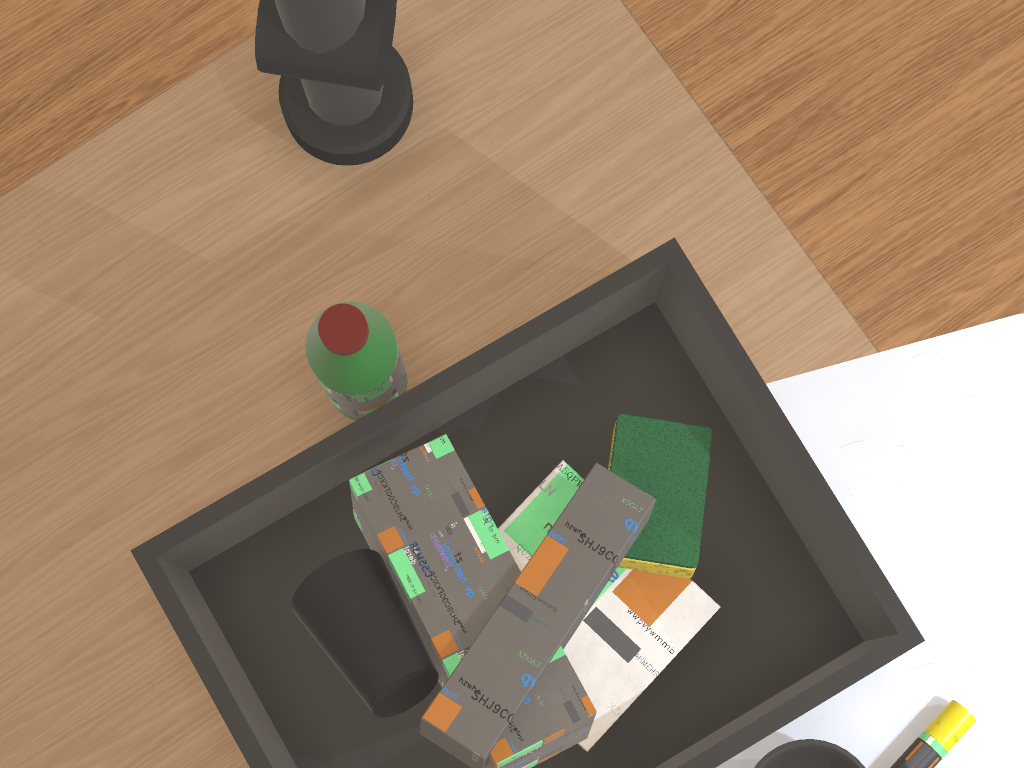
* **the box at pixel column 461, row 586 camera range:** 1.1 meters
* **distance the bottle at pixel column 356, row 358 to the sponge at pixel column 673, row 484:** 0.2 meters
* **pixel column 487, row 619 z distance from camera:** 1.1 meters
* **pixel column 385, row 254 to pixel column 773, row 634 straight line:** 0.4 meters
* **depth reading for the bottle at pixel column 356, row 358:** 1.1 meters
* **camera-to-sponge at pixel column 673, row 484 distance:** 1.2 meters
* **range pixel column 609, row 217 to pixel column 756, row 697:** 0.4 meters
